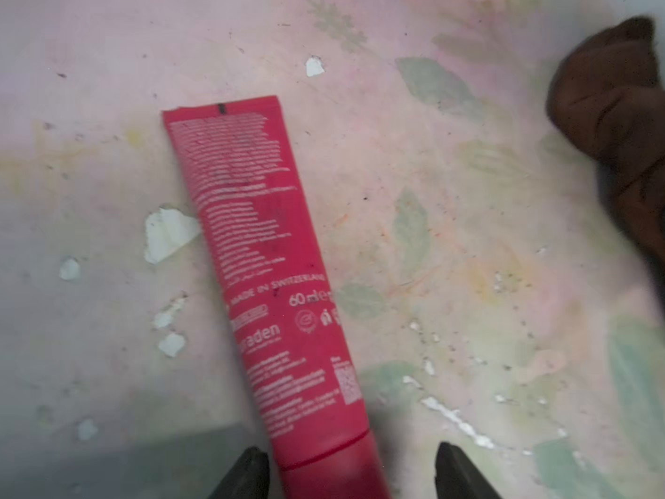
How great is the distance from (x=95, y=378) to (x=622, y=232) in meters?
0.23

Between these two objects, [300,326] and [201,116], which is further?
[201,116]

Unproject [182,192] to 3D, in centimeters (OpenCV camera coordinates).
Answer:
(-5.5, -1.9, 12.3)

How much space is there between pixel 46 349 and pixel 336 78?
5.76 inches

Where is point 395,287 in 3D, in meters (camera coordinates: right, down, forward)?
(0.026, 0.015, 0.124)

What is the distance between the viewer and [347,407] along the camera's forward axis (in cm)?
8.9

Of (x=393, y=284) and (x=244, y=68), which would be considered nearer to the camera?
(x=393, y=284)

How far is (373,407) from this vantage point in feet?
0.35

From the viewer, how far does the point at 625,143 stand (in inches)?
5.94

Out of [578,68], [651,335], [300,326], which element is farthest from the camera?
[578,68]

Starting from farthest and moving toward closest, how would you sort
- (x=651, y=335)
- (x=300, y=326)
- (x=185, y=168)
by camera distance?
(x=651, y=335) → (x=185, y=168) → (x=300, y=326)

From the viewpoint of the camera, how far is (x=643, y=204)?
0.14 metres

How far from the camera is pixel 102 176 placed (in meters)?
0.12

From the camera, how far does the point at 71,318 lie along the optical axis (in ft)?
0.34

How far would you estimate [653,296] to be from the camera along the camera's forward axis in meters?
0.15

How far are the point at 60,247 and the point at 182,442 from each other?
71mm

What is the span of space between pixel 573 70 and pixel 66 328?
0.26 metres

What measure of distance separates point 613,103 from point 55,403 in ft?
0.84

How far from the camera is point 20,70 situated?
0.13 metres

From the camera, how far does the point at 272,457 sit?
0.321 ft

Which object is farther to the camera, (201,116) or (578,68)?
(578,68)

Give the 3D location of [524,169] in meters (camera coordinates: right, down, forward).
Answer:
(0.098, -0.037, 0.158)

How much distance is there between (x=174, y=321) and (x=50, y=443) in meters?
0.04
